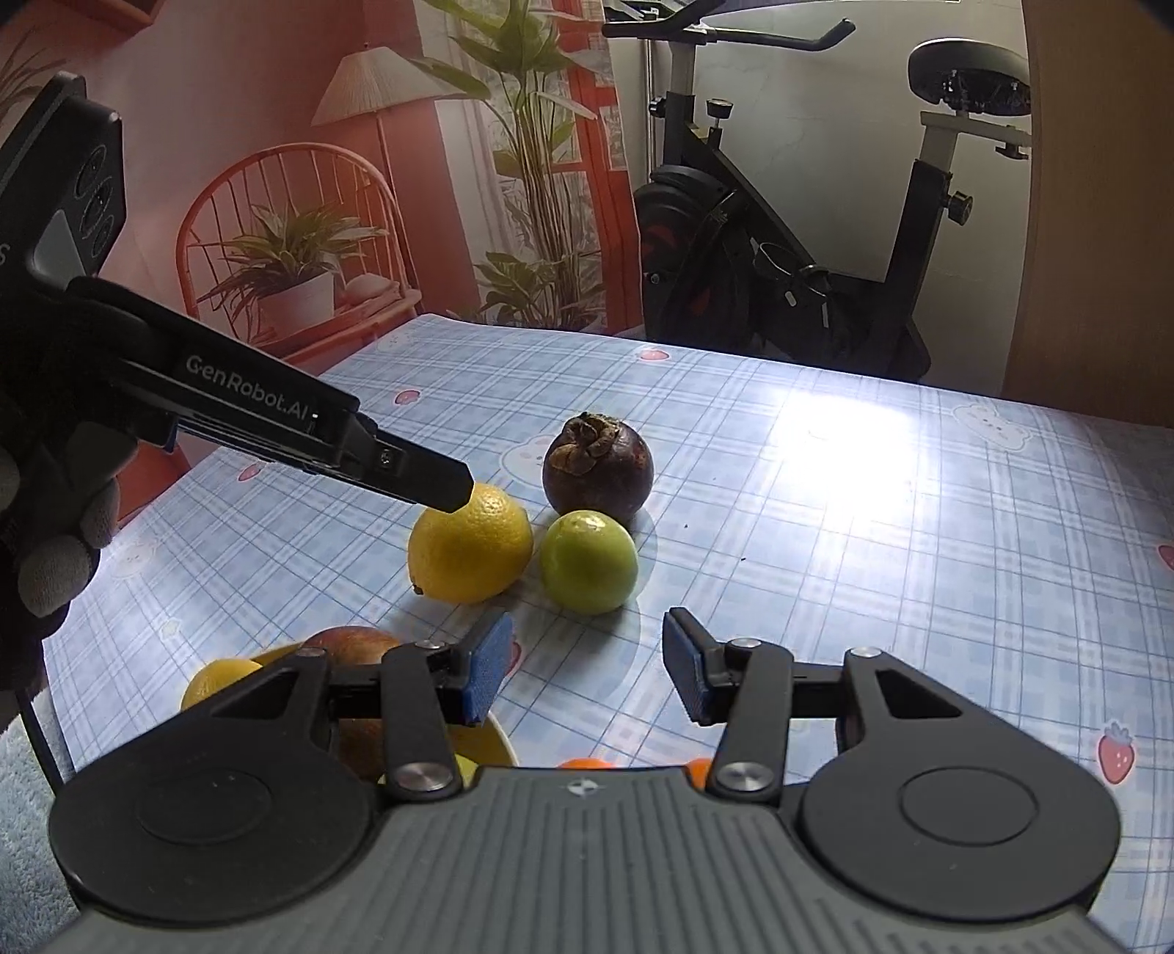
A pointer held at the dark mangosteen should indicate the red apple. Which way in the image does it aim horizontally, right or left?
Left

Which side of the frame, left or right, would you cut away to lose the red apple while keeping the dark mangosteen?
Left

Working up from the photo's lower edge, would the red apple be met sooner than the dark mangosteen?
Yes

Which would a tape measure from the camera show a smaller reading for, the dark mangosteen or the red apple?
The red apple

